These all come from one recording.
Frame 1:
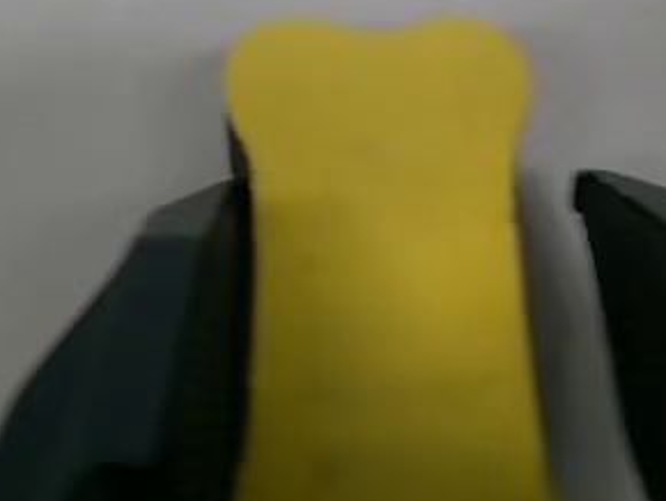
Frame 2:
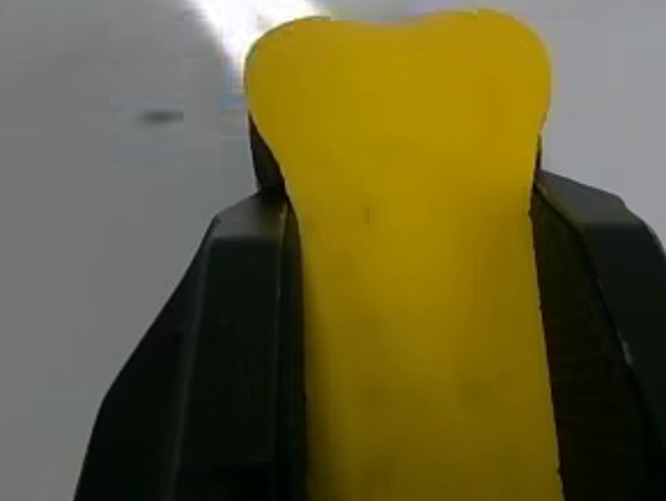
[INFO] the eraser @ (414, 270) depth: 0.090 m.
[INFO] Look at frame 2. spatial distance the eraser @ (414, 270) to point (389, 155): 0.013 m.
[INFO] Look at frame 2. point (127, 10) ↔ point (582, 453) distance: 0.082 m.
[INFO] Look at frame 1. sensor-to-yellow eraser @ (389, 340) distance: 0.092 m.
